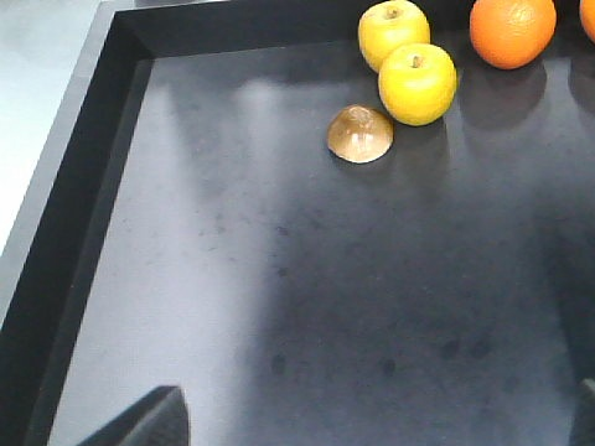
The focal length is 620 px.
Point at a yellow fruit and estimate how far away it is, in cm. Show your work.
Pixel: (417, 81)
Edge pixels: (417, 43), (417, 125)
Size in pixels = 125 - 43 = 82 px
True size ≈ 8.0 cm
Distance from the camera = focal length · true size / size in pixels = 620 · 8.0 / 82 = 60.5 cm
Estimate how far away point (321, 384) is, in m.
0.490
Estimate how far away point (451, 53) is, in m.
0.714
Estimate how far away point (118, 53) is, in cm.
69.2
